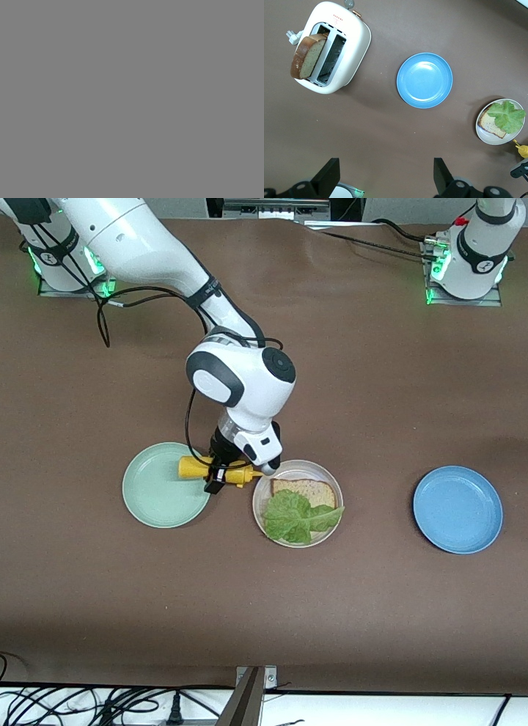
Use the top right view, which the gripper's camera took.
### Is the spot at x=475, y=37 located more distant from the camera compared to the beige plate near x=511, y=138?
no

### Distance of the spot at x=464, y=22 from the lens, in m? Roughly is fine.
0.54 metres

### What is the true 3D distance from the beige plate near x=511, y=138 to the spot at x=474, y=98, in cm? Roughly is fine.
25 centimetres

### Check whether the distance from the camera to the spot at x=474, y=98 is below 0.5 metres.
no

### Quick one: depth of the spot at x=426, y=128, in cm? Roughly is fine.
64 centimetres

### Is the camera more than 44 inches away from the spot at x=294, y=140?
no

